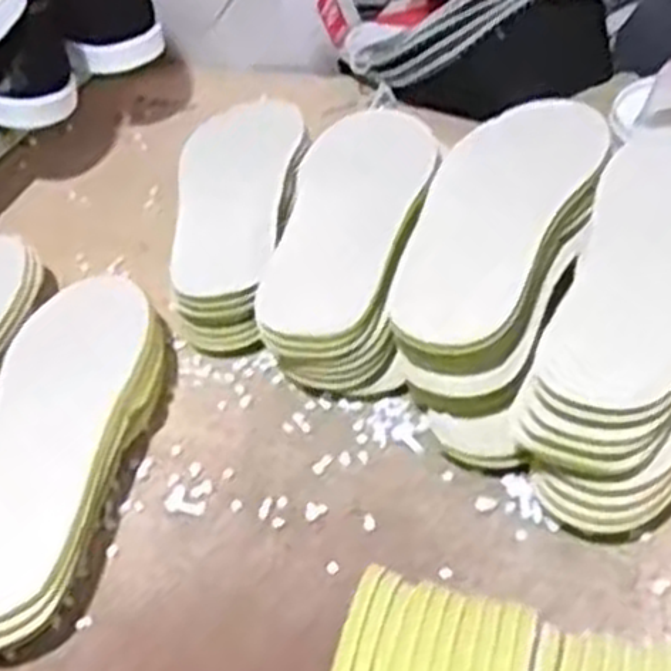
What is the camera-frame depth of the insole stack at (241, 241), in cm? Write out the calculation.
Edges: (261, 97), (199, 351)
Actual size across the line of sight ≈ 17.7 cm
Apparent size = √((261 - 199)² + (351 - 97)²) = 261 px
Focal length ≈ 1010 px
Distance from the camera = focal length · actual size / apparent size = 1010 · 17.7 / 261 = 68.5 cm
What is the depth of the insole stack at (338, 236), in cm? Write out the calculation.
Edges: (369, 109), (321, 391)
Actual size across the line of sight ≈ 18.1 cm
Apparent size = √((369 - 321)² + (391 - 109)²) = 286 px
Distance from the camera = focal length · actual size / apparent size = 1010 · 18.1 / 286 = 63.9 cm
